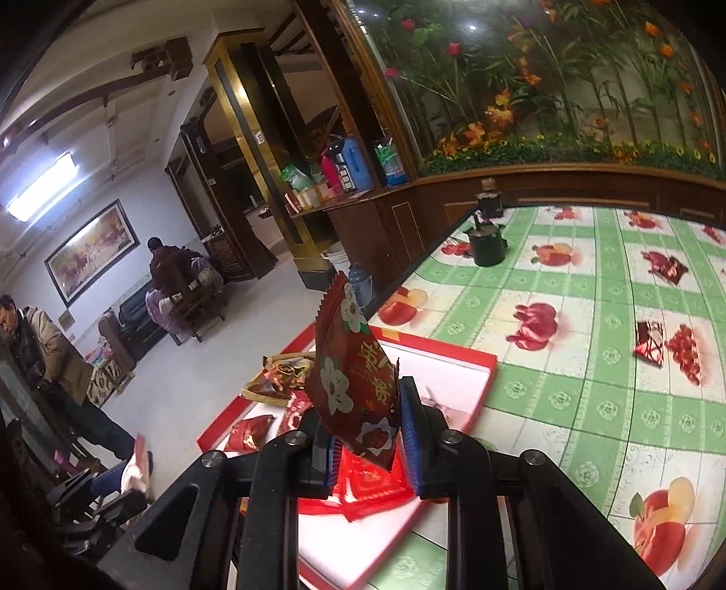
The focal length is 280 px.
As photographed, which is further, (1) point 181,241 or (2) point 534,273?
(1) point 181,241

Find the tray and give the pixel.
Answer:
(481, 386)

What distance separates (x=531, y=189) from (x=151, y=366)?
4.157m

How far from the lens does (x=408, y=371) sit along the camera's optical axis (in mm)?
310

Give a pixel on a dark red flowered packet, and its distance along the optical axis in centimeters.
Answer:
[352,381], 9.0 centimeters

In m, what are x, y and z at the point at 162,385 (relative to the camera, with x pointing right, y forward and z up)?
(-2.136, 2.211, -0.757)

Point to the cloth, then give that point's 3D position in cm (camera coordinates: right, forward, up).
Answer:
(590, 400), at (20.7, 19.3, -8.3)

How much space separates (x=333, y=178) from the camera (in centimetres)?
186.7

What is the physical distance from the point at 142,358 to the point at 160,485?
9.416ft

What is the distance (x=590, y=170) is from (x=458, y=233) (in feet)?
2.870

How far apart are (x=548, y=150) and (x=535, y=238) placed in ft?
3.006

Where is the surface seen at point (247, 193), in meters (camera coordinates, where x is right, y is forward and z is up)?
(-2.196, 4.317, 2.125)

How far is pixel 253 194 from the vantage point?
14.923 ft

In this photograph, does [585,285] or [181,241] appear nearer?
[585,285]

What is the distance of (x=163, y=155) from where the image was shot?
3.133 m

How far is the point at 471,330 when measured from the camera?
1.112ft

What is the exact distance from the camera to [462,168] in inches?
48.17

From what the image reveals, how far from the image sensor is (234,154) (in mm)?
3818

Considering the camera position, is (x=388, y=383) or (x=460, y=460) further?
(x=388, y=383)

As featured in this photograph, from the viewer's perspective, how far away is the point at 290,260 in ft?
12.045
